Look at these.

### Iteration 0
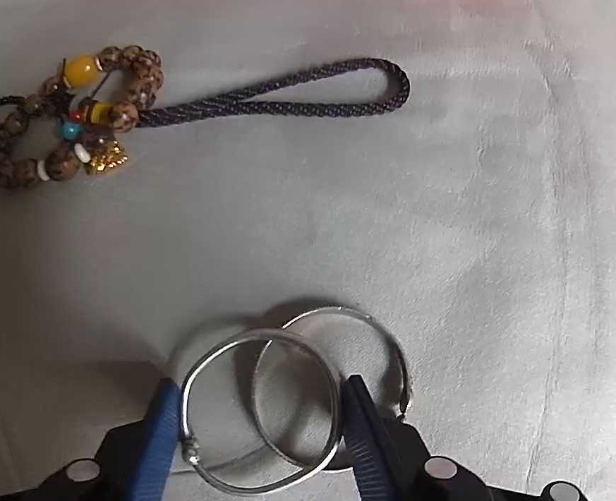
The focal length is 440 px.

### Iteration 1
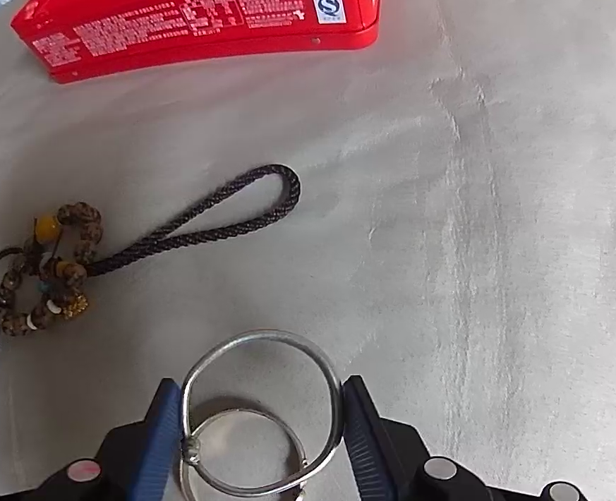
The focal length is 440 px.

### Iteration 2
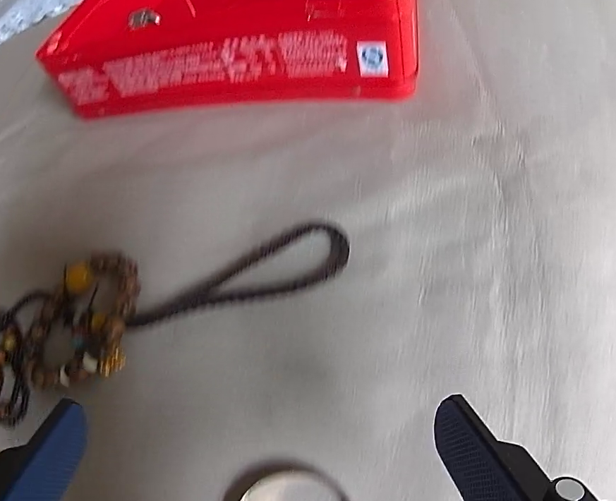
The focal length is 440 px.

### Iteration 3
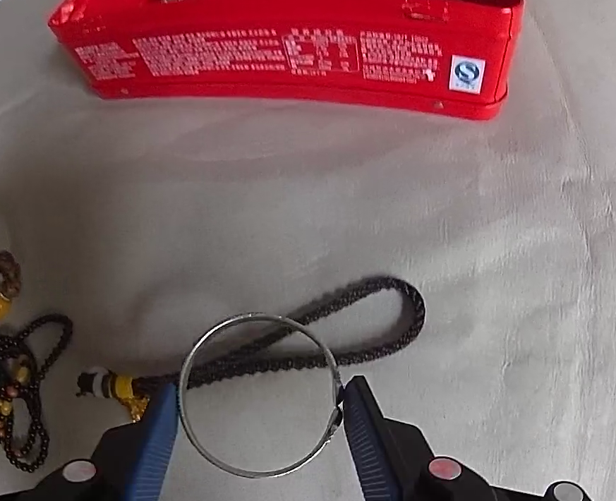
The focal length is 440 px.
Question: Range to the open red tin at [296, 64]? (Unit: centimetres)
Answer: 19.5

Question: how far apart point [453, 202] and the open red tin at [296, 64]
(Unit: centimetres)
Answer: 9.7

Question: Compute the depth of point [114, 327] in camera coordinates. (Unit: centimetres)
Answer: 17.8

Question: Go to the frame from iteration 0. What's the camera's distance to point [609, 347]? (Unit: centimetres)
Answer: 13.1

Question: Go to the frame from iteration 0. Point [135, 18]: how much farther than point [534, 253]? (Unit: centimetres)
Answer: 3.8

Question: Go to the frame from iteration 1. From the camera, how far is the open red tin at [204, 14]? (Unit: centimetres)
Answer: 21.6

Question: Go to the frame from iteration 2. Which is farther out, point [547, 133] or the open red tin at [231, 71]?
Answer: open red tin at [231, 71]

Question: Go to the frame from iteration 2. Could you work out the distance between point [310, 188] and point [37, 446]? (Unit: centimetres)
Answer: 16.6

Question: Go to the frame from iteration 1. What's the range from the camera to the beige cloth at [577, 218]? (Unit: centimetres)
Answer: 16.0

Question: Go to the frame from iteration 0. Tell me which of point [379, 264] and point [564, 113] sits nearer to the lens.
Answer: point [379, 264]

